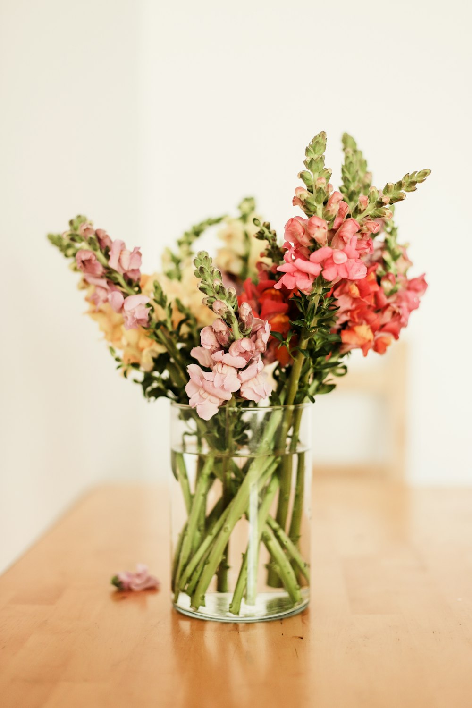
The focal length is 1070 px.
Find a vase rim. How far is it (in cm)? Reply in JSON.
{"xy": [248, 408], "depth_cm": 94.4}
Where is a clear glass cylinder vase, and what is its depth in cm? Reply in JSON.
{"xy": [240, 511], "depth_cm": 96.1}
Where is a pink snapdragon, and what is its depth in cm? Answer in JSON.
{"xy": [228, 365], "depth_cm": 87.9}
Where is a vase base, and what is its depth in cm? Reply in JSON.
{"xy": [246, 611], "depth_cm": 97.6}
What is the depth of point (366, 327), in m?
0.950
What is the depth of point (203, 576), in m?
0.974
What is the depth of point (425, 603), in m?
1.045
